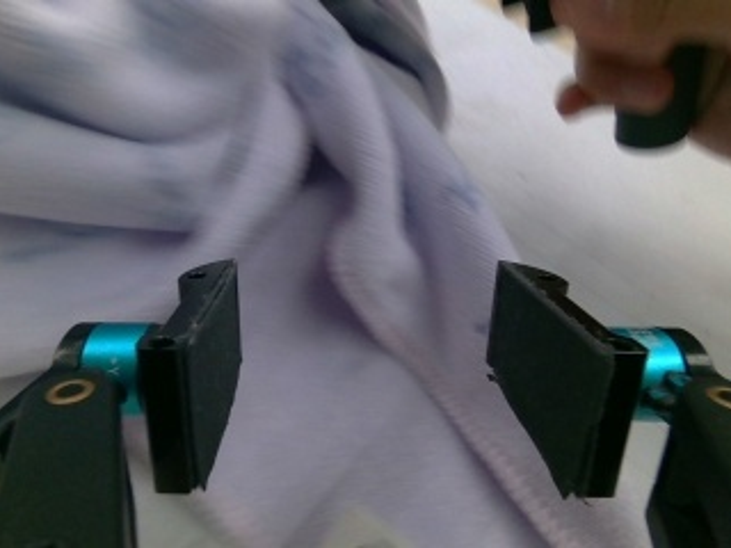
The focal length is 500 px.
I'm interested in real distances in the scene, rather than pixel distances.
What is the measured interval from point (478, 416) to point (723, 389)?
0.092m

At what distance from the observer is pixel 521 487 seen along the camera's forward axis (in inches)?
5.81

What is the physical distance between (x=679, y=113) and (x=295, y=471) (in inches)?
6.61

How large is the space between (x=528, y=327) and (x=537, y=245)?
142mm

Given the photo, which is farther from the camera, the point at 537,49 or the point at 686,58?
the point at 537,49

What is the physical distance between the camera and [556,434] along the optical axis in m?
0.079

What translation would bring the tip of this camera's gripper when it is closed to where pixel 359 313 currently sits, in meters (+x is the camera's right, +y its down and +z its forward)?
(-0.001, 0.006, 0.052)

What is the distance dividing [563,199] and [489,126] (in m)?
0.059

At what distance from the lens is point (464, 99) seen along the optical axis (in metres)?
0.288

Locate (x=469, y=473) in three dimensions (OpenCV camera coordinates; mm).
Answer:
(29, 58, 146)

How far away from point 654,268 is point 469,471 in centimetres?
14.8

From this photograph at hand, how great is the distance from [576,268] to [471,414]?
98 mm

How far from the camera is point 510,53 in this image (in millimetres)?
349

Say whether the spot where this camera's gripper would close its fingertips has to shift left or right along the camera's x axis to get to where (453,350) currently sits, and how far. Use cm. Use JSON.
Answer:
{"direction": "right", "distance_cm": 2.9}

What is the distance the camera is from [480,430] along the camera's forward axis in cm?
15.4

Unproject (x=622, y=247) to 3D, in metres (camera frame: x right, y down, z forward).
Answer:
(0.118, -0.012, 0.240)

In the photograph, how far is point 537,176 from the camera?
0.846ft

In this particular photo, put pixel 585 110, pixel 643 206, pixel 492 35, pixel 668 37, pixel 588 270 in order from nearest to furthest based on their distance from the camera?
pixel 668 37 → pixel 585 110 → pixel 588 270 → pixel 643 206 → pixel 492 35

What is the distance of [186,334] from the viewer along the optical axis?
6.9 centimetres

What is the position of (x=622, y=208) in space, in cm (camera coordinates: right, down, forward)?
(12.8, -3.3, 26.2)

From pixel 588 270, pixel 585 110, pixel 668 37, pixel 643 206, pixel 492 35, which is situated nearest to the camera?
pixel 668 37

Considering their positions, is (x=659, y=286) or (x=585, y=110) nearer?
(x=585, y=110)

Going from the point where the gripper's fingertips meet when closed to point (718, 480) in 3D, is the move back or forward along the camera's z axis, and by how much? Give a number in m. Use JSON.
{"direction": "back", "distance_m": 0.057}

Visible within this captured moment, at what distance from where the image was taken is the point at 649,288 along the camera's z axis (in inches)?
8.92

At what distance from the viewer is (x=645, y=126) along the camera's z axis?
0.182m

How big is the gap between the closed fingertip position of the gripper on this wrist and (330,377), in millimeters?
45

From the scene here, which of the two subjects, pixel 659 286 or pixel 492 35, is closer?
pixel 659 286
